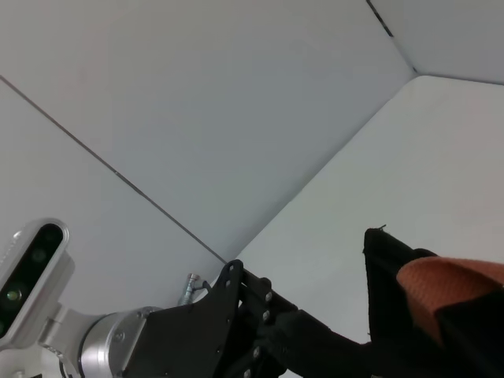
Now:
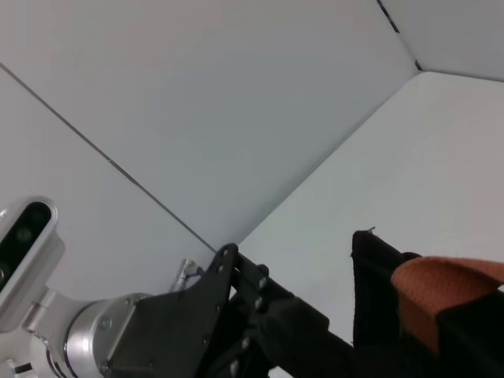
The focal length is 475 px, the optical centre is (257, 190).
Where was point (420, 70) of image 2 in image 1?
[416, 74]
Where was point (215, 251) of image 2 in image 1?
[221, 261]
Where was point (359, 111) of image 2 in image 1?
[358, 116]
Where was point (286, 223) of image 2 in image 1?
[290, 228]
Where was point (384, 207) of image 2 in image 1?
[385, 210]
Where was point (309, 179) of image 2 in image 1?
[311, 184]
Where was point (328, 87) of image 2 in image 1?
[327, 93]
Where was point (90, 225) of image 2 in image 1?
[98, 237]
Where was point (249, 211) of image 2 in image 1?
[253, 218]
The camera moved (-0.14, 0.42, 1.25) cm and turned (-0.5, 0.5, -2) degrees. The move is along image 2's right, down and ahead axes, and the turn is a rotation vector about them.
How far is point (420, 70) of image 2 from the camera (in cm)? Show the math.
Match in image 1: (416, 74)
Lens distortion: small
Without the rotation = (416, 74) rotated by (0.5, -0.5, 2) degrees = (416, 75)
Shift in y = 75 - 70 = 5 px, too small to triangulate
Depth ≈ 76.9 cm
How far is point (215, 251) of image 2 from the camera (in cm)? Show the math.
Match in image 1: (221, 261)
Lens distortion: small
Without the rotation = (221, 261) rotated by (0.5, -0.5, 2) degrees = (214, 255)
Shift in y = 255 - 251 = 4 px, too small to triangulate
Depth ≈ 74.3 cm
